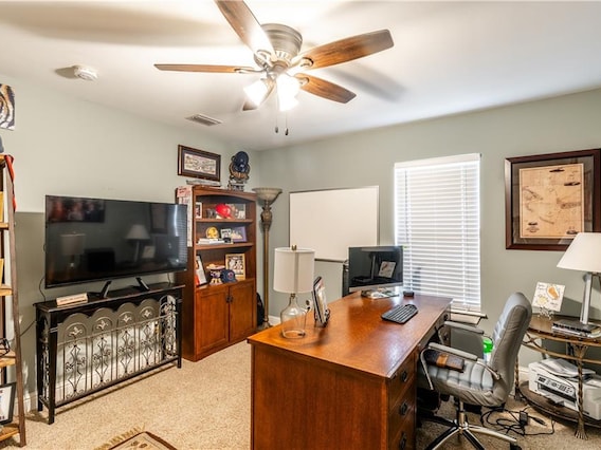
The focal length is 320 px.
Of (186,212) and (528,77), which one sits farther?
(186,212)

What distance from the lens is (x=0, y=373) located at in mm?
2352

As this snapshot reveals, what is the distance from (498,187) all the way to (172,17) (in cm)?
288

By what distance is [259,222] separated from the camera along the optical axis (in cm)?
455

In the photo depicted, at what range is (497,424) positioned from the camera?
7.32 feet

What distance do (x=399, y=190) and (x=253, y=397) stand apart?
2.55 m

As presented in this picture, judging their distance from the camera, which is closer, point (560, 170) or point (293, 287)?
point (293, 287)

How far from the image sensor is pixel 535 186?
2.71m

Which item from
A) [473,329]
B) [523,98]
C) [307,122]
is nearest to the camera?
[473,329]

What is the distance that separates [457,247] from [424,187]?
70 centimetres

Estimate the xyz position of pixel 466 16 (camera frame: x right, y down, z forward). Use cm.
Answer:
(87, -110, 164)

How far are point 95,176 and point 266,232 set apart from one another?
2.16 metres

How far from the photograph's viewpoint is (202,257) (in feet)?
12.7

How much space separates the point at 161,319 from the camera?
3.21 metres

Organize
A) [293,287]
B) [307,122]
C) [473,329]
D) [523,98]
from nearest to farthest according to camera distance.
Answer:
[293,287] < [473,329] < [523,98] < [307,122]

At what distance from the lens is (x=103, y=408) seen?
2493 mm

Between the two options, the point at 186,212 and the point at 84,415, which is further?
the point at 186,212

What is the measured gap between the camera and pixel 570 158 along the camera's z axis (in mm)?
2569

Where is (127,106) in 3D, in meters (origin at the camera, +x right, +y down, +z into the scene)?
(-1.58, -1.09, 2.96)

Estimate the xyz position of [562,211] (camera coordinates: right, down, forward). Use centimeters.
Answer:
(221, -11, 260)

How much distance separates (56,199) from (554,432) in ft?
12.8

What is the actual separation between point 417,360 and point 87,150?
311cm

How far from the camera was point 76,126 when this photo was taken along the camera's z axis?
278 centimetres
